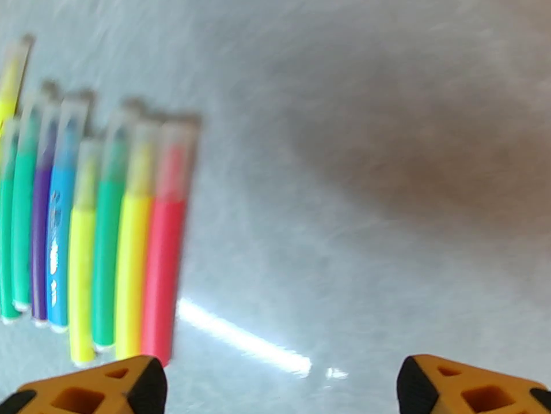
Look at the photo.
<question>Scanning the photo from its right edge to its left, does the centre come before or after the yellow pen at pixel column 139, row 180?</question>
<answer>before</answer>
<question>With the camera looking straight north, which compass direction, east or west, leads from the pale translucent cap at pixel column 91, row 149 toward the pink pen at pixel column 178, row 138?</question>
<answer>east</answer>
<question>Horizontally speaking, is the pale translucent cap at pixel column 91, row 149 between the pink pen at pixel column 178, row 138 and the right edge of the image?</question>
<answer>no</answer>
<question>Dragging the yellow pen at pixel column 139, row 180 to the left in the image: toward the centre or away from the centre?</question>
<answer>away from the centre</answer>
